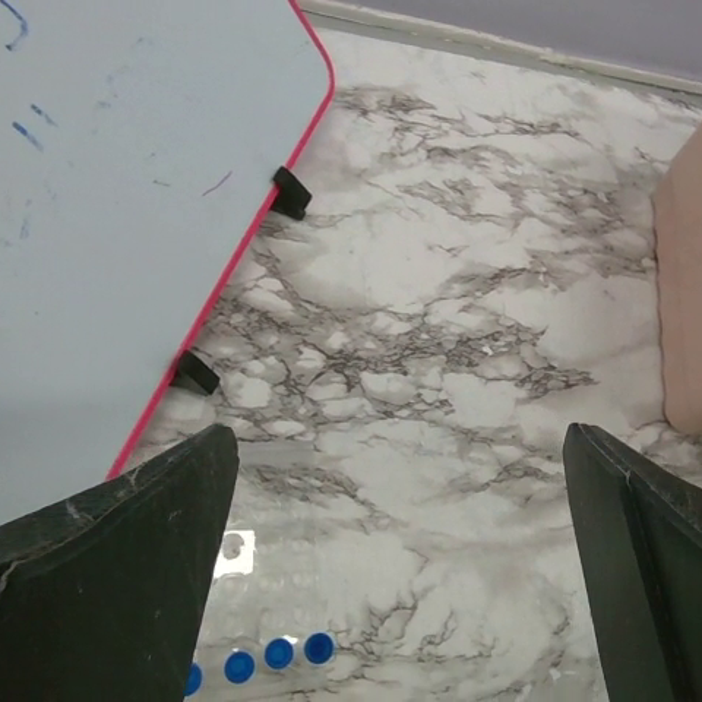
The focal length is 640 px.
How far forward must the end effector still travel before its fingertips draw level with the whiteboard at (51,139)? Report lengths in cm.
Along the tool axis, the whiteboard at (51,139) sits beyond the tool tip by 20.3 cm.
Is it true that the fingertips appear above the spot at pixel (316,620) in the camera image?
Yes.
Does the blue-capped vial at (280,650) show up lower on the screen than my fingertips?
Yes.
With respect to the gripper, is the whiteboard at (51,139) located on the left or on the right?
The lateral correction needed for the whiteboard at (51,139) is to the left.
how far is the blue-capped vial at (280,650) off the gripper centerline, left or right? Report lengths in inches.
For the fingers to line up with the blue-capped vial at (280,650), the hand should shift 2.5 in left.
